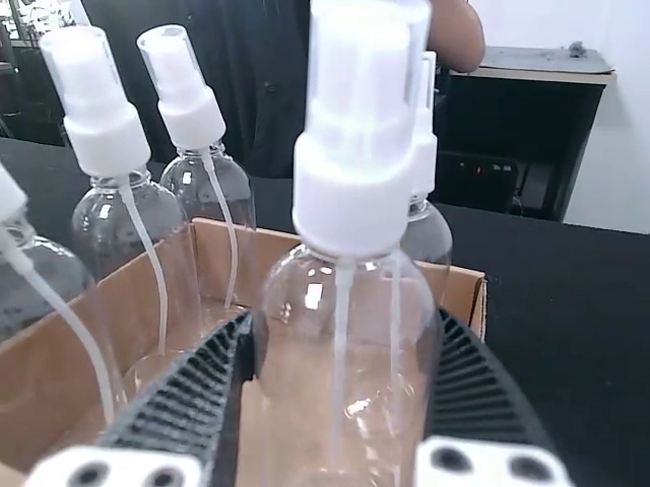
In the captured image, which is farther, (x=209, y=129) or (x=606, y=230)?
(x=606, y=230)

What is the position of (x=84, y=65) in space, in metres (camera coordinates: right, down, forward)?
(-0.065, -0.048, 0.129)

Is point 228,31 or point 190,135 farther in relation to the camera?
point 228,31

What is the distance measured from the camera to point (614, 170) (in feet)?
5.102

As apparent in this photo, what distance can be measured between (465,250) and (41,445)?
9.89 inches

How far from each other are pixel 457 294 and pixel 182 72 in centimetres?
13.9

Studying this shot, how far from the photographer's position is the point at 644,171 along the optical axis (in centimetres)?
148.9

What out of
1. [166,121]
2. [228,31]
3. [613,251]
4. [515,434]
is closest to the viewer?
[515,434]

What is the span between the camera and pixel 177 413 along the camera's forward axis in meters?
0.089

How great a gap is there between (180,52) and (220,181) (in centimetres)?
5.1

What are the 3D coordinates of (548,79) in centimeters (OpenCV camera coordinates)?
(72.3, -50.0, 145.6)

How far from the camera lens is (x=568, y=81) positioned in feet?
4.918

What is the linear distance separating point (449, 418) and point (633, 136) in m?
1.744

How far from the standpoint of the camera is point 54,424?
7.03 inches

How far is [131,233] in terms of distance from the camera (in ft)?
0.522

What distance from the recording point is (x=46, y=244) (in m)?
0.129

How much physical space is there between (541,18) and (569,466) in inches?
71.98

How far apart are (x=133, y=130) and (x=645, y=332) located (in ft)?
0.848

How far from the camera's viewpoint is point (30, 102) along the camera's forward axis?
191.6 cm

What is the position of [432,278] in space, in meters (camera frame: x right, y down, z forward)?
(0.037, 0.013, 0.152)

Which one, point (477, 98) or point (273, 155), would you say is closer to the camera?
point (273, 155)

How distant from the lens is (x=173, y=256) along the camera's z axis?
0.576ft

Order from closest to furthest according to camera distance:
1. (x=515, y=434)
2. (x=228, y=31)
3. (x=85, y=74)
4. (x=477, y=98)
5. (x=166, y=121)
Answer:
(x=515, y=434)
(x=85, y=74)
(x=166, y=121)
(x=228, y=31)
(x=477, y=98)
